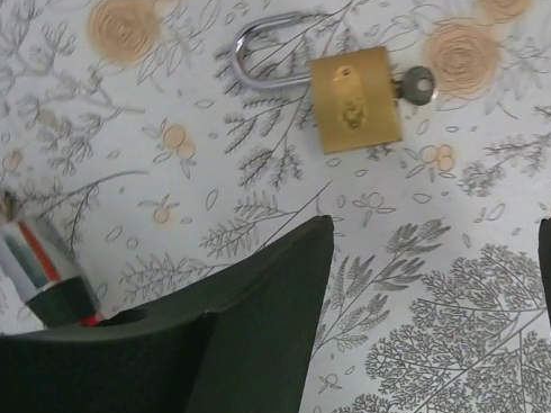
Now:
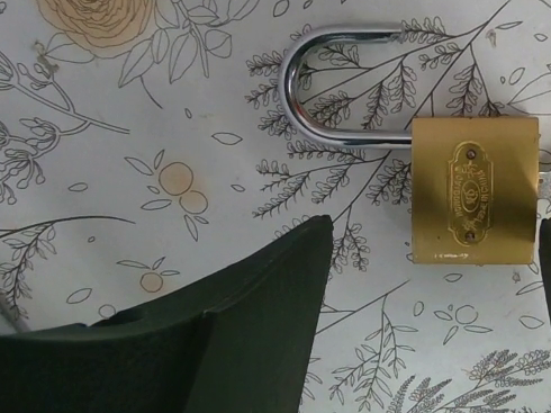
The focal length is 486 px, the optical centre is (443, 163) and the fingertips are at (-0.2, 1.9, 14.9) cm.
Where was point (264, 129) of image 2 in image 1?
[226, 94]
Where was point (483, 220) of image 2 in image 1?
[360, 112]
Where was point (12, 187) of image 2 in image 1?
[73, 162]
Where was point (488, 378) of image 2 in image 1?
[401, 250]
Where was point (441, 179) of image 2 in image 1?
[331, 91]
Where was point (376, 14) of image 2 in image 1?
[284, 10]
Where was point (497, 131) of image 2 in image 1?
[361, 56]
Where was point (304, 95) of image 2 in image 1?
[248, 66]
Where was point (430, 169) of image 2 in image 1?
[323, 87]
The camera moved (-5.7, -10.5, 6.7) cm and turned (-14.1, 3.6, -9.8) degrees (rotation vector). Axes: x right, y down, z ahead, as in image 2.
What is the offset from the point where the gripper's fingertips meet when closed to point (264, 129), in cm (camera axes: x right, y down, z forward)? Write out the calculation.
Same point in image 1: (226, 94)
Lens distortion: small
With the camera's turn undone = (226, 94) rotated by (14.1, -3.6, 9.8) degrees = (197, -83)
Shift in y = -83 - 129 = -212 px
Pixels from centre = -83 - 163 = -246 px
Depth = (focal length * move down - pixels from centre * move ahead) / shift = (486 * (-10.5) - (-246) * 6.7) / (-212) = (-5103 - (-1648.2)) / (-212) = -3454.8 / (-212) = 16.3 cm
Right of the camera = (x - centre x) * depth / focal length = (264 - 443) * 16.3 / 486 = -6.0 cm
Down from the camera = (y - centre y) * depth / focal length = (129 - 163) * 16.3 / 486 = -1.1 cm
From the fingertips = (right, down, depth) - fingertips = (-6.0, -1.1, 16.3) - (-0.2, 1.9, 14.9) = (-5.8, -3.0, 1.4) cm
Between the fingers? no
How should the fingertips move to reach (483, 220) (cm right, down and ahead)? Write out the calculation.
Same point in image 1: (360, 112)
Lens distortion: small
With the camera's turn undone = (360, 112) rotated by (14.1, -3.6, 9.8) degrees = (343, -33)
Shift in y = -33 - 220 = -253 px
Pixels from centre = -33 - 163 = -196 px
Depth = (focal length * move down - pixels from centre * move ahead) / shift = (486 * (-10.5) - (-196) * 6.7) / (-253) = (-5103 - (-1313.2)) / (-253) = -3789.8 / (-253) = 15.0 cm
Right of the camera = (x - centre x) * depth / focal length = (483 - 443) * 15.0 / 486 = 1.2 cm
Down from the camera = (y - centre y) * depth / focal length = (220 - 163) * 15.0 / 486 = 1.8 cm
From the fingertips = (right, down, depth) - fingertips = (1.2, 1.8, 15.0) - (-0.2, 1.9, 14.9) = (1.4, -0.1, 0.1) cm
Between the fingers? yes
